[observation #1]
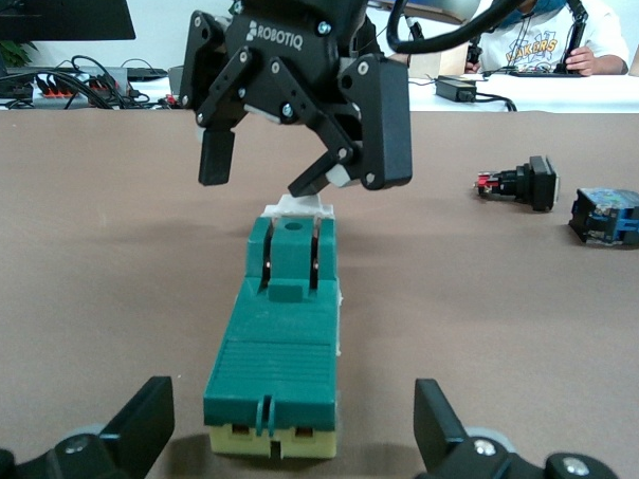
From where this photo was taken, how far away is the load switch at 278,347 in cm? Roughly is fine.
15 cm

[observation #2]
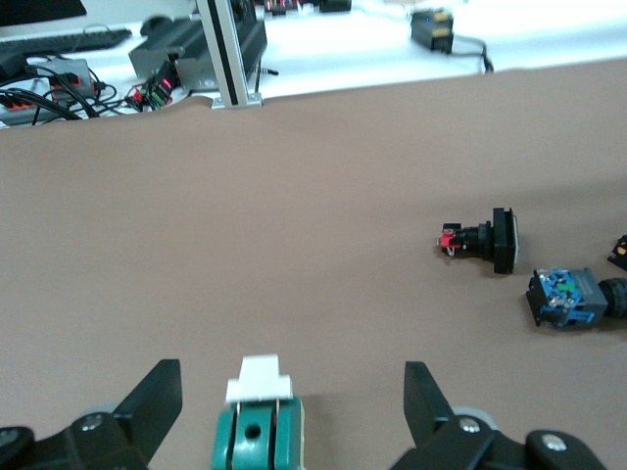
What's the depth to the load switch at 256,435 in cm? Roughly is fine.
20 cm

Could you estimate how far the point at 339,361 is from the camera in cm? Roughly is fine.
28 cm

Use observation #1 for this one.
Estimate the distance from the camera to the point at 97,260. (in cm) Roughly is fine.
26 cm

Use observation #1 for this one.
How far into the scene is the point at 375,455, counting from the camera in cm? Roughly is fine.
14 cm

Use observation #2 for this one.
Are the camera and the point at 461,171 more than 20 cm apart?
yes

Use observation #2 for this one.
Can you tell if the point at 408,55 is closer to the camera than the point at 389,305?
no

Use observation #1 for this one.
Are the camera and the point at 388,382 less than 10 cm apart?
no

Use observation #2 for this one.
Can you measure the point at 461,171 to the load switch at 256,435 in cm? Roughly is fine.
36 cm

